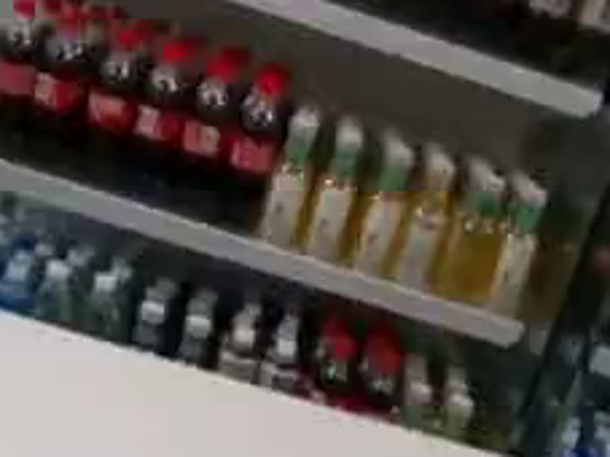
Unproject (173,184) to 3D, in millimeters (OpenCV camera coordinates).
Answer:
(-201, -65, 1395)

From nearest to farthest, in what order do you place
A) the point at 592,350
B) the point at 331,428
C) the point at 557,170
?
the point at 331,428 < the point at 592,350 < the point at 557,170

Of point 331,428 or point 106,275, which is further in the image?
point 106,275

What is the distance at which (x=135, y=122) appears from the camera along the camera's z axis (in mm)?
1350

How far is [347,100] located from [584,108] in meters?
0.485

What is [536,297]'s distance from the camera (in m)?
1.351

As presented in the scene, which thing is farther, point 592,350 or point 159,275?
point 159,275

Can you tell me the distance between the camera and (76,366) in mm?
579

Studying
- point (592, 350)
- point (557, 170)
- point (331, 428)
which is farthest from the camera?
point (557, 170)

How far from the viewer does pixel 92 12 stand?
1.456 metres

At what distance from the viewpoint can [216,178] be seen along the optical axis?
1378 millimetres

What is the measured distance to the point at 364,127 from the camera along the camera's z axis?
144.3 cm

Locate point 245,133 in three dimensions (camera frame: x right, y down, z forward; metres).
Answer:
(-0.086, -0.138, 1.348)

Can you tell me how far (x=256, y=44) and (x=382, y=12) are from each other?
35.3cm

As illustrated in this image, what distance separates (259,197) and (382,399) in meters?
0.374

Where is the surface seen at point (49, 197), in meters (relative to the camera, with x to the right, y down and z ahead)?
(-0.374, -0.042, 1.339)

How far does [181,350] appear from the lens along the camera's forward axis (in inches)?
54.79

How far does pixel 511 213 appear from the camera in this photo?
53.43 inches

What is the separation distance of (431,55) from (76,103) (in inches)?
20.61

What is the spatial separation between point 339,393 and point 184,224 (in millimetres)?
362

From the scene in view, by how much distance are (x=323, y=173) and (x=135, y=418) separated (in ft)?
2.846

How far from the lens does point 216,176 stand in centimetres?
137.6
